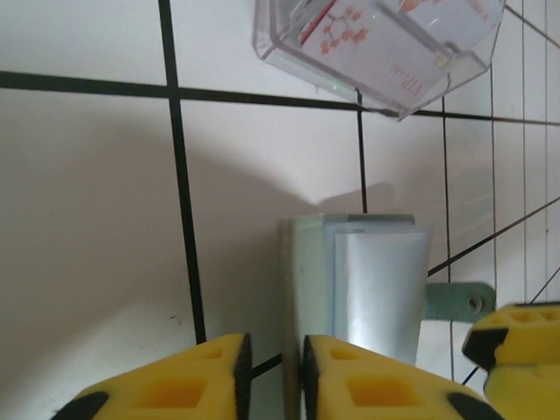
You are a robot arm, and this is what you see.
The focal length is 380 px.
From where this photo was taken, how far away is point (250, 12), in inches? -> About 5.4 in from the camera.
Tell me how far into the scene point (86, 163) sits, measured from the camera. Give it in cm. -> Somewhere near 9.8 cm.
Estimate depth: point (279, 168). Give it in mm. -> Roughly 148 mm.
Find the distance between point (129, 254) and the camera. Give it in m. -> Roughly 0.107 m.
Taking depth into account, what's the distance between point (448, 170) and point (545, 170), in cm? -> ~29.0 cm
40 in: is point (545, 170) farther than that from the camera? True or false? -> False
